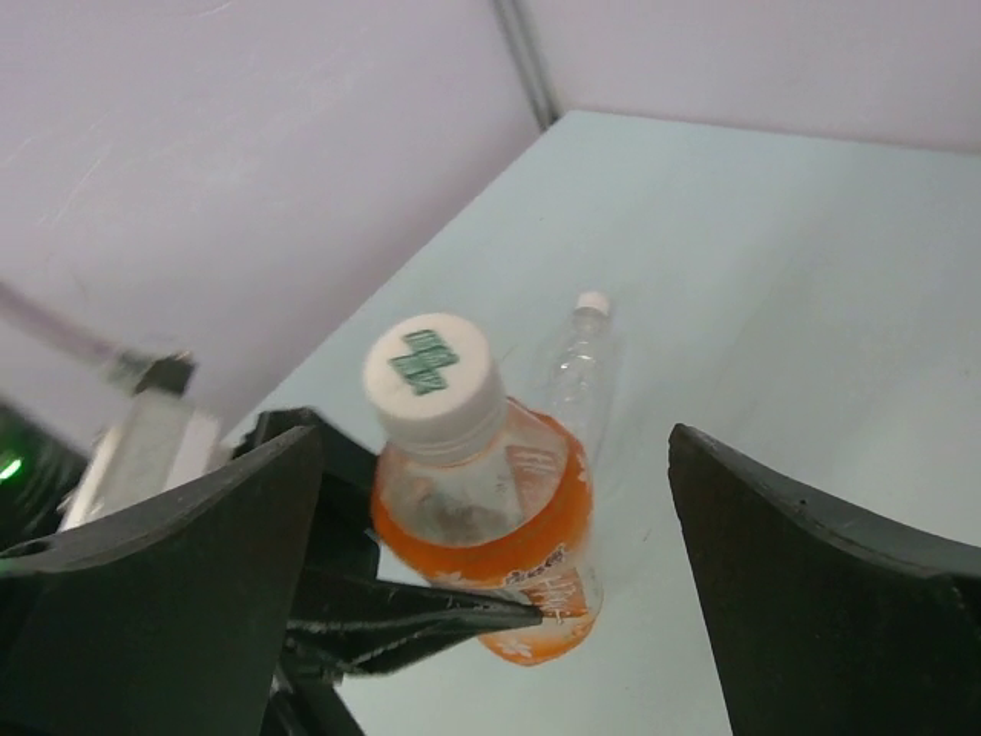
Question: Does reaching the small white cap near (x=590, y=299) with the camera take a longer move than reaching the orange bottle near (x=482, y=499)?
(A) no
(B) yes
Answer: B

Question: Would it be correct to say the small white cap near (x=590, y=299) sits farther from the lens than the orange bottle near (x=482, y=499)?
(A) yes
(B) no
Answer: A

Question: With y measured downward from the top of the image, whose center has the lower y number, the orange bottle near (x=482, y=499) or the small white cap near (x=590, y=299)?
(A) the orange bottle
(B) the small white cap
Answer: B

